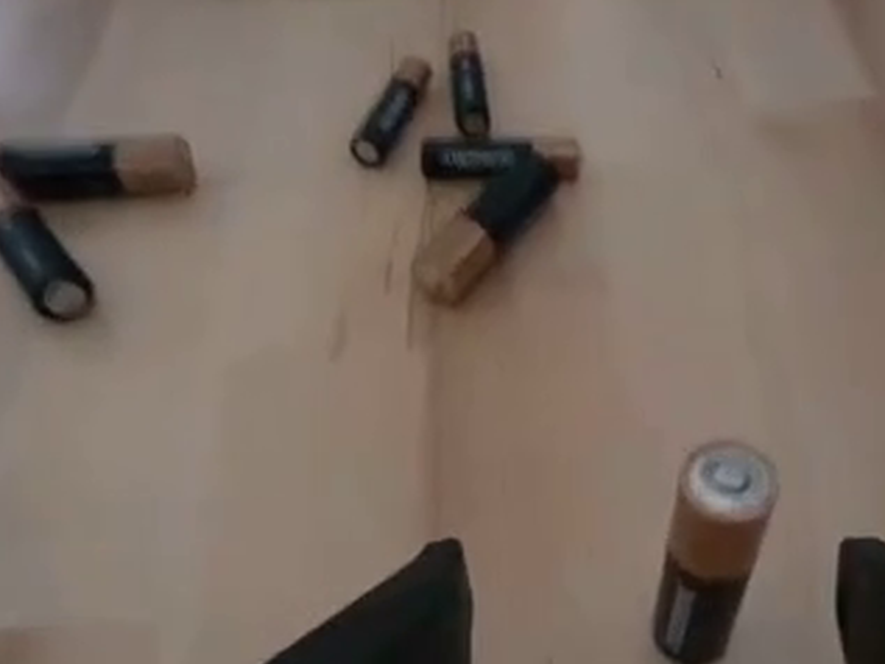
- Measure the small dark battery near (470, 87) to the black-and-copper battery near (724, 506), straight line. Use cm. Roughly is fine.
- 18 cm
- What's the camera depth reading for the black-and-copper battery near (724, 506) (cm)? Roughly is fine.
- 12 cm
